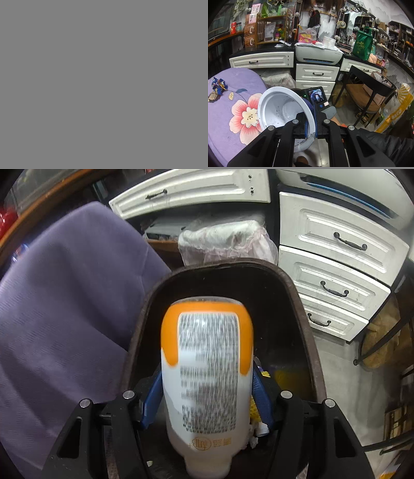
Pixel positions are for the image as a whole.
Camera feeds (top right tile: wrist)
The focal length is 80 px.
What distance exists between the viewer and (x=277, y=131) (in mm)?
68

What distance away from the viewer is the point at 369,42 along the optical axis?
1.774ft

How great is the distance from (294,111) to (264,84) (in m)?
0.20

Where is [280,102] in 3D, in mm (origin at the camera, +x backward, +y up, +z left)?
(-121, -27, 50)

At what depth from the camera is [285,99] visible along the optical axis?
12.1 cm

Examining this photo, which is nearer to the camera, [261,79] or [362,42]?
[261,79]

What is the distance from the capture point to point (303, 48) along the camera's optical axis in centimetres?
56.3

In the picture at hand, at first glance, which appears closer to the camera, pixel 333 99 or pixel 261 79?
pixel 261 79

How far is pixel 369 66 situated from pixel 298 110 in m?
1.05

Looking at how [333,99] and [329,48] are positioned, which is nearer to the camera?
[329,48]

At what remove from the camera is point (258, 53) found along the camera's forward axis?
54.4 cm

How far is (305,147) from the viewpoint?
0.07m

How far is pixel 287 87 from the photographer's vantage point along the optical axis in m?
0.76

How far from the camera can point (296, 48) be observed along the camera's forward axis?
566 millimetres

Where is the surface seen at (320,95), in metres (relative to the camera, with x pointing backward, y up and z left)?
(-0.269, -0.031, -0.032)

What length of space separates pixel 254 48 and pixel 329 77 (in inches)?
34.29

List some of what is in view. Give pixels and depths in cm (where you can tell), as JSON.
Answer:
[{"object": "flat brownish wrapper", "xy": [212, 96]}, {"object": "crumpled blue wrapper", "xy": [218, 85]}, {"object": "printer", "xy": [318, 55], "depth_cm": 61.6}, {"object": "purple flowered cloth", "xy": [227, 115]}, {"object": "paper cup", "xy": [284, 113], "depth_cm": 12.7}]

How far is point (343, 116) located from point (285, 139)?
112.2cm
